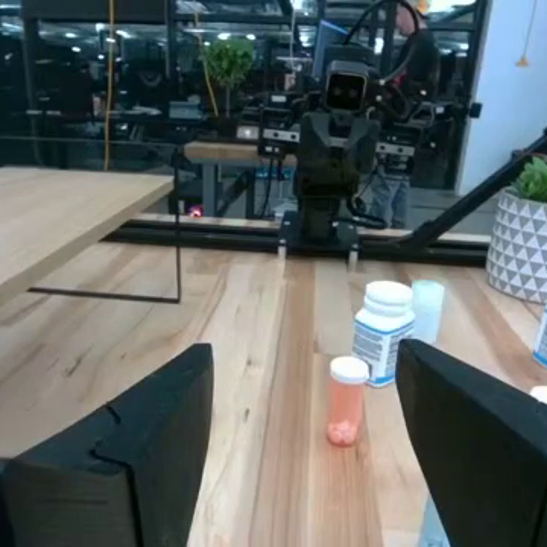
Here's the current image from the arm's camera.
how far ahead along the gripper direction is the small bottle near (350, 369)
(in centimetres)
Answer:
20.1 centimetres
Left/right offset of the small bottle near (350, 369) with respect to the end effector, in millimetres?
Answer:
52 millimetres right
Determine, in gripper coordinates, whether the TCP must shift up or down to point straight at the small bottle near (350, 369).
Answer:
down
